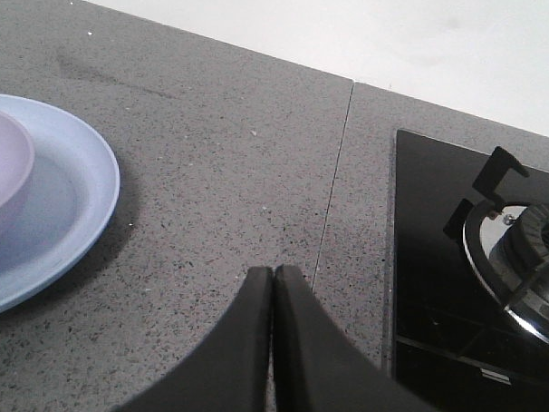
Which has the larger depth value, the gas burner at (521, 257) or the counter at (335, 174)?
counter

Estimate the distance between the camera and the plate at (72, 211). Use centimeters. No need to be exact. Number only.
32

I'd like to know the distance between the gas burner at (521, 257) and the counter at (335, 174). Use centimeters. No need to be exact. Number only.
17

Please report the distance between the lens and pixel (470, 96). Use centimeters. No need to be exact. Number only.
58

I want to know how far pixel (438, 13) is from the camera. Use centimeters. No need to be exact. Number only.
52

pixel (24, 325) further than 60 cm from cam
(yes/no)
No.

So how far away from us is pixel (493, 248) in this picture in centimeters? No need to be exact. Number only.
38

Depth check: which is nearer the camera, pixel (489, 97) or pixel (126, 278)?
pixel (126, 278)

